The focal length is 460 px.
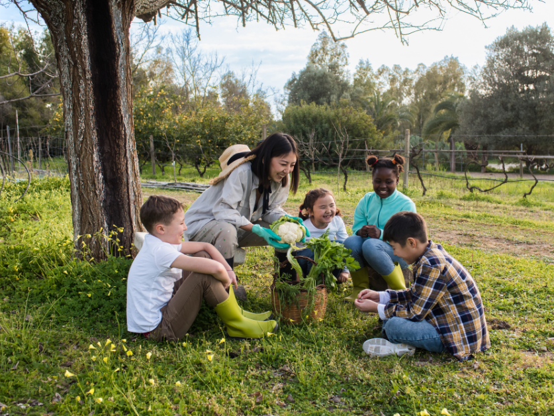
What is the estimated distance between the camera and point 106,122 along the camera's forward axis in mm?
4088

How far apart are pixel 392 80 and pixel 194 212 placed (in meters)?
43.1

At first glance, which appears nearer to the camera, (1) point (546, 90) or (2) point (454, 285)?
(2) point (454, 285)

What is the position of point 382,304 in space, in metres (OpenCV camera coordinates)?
(0.69, 0.63, 2.94)

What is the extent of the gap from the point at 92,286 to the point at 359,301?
2.04 m

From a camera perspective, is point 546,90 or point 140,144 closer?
point 140,144

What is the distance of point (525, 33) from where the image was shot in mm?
22686

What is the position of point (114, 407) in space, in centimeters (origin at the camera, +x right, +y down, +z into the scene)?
(-79, 98, 233)

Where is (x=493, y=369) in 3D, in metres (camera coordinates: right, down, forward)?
(1.26, 0.94, 2.56)

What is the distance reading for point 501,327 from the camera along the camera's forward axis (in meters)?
3.17

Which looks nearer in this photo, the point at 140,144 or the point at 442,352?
the point at 442,352

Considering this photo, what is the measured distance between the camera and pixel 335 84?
101ft

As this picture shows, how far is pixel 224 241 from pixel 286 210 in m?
5.34

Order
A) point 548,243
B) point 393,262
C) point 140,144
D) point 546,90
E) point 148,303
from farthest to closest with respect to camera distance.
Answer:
1. point 546,90
2. point 140,144
3. point 548,243
4. point 393,262
5. point 148,303

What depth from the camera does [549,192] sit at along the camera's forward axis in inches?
466

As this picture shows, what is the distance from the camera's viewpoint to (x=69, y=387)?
254 cm

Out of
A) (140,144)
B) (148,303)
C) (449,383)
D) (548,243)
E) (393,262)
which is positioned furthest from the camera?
(140,144)

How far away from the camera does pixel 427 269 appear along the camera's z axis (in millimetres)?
2646

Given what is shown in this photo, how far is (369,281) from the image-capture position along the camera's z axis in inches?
153

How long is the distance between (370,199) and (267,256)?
1.64 m

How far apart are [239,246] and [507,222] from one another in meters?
5.40

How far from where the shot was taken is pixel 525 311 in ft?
11.3

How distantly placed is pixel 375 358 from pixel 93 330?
1898 millimetres
